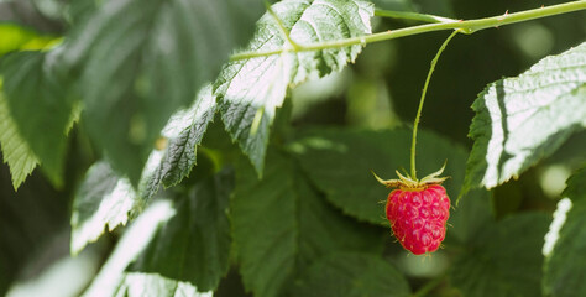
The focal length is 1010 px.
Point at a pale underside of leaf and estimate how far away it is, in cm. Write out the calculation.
Position in the image: (181, 142)
Edge pixels: (148, 197), (210, 86)
Apparent span = sqrt((210 - 148)^2 + (197 - 86)^2) = 127 px
Physical span ≈ 3.2 cm
Distance from the camera = focal length * physical span / apparent span = 1010 * 3.2 / 127 = 25.4 cm
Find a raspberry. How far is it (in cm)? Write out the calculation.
Position in the image: (418, 210)
Edge pixels: (409, 176), (424, 253)
Apparent span = sqrt((424 - 409)^2 + (253 - 176)^2) = 78 px
Physical span ≈ 2.1 cm
Distance from the camera = focal length * physical span / apparent span = 1010 * 2.1 / 78 = 27.2 cm
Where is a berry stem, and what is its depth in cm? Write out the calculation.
Position in the image: (422, 100)
Edge pixels: (411, 177), (455, 30)
Apparent span = sqrt((455 - 411)^2 + (177 - 30)^2) = 153 px
Physical span ≈ 4.2 cm
Distance from the camera = focal length * physical span / apparent span = 1010 * 4.2 / 153 = 27.7 cm
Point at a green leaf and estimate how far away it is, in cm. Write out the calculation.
Position in the image: (366, 156)
Edge pixels: (302, 166), (465, 161)
Apparent span = sqrt((465 - 302)^2 + (166 - 161)^2) = 163 px
Physical span ≈ 5.7 cm
Distance from the camera = focal length * physical span / apparent span = 1010 * 5.7 / 163 = 35.3 cm
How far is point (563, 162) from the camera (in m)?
0.408
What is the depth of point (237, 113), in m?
0.243
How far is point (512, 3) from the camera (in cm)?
43.4
